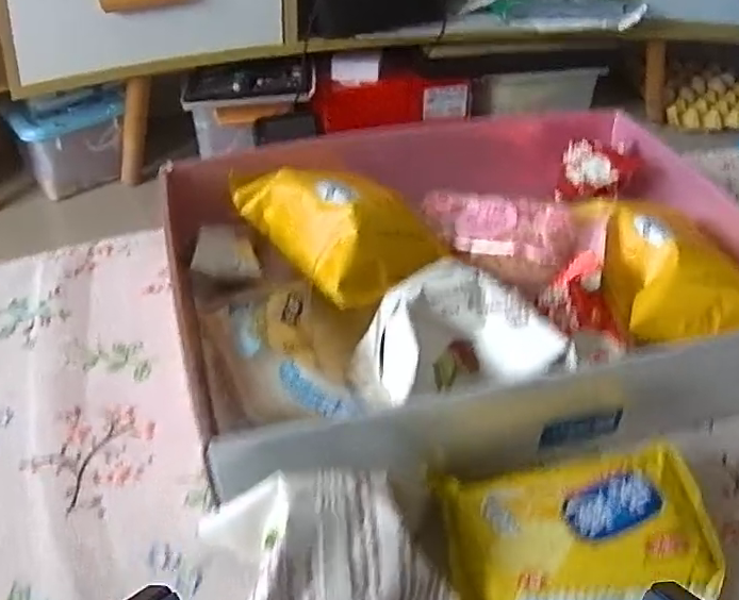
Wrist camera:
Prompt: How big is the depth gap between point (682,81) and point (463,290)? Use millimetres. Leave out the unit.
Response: 1116

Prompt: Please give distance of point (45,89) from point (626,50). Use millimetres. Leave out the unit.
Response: 934

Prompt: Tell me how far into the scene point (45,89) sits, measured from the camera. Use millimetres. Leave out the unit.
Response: 981

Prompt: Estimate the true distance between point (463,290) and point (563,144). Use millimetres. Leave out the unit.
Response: 196

